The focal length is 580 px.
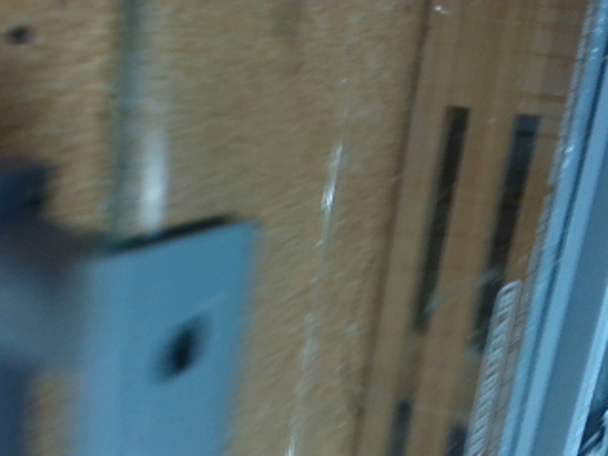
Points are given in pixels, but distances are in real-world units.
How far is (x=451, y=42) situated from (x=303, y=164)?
0.253 feet

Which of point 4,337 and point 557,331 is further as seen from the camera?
point 557,331

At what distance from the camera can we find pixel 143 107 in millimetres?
131

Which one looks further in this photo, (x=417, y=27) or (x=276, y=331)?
(x=417, y=27)

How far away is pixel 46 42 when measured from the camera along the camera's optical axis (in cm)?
11.1

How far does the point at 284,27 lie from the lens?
15.9 centimetres

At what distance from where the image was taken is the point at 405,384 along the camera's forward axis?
0.793 feet

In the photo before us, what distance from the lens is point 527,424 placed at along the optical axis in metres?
0.21

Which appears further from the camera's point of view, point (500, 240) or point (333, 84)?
point (500, 240)

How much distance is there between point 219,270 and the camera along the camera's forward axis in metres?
0.07

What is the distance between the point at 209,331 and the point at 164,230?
0.01m

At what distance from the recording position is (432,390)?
234 mm

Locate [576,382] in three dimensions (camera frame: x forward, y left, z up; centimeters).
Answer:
(20.5, -9.2, -5.5)

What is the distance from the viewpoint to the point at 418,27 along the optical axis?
0.21 metres

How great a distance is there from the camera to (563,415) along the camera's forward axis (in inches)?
8.24

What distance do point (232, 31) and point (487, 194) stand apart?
0.11 metres

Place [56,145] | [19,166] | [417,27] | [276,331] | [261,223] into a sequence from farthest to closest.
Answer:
[417,27] > [276,331] > [261,223] > [56,145] > [19,166]

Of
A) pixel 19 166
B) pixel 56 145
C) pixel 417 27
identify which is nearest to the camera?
pixel 19 166

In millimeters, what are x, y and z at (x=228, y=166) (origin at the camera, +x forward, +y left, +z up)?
(156, 23, 16)

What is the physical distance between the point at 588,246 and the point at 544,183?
0.099 ft

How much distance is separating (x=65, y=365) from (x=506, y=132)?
174 millimetres

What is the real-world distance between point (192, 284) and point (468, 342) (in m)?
0.18

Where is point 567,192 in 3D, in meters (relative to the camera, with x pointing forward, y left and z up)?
(0.183, -0.079, 0.010)
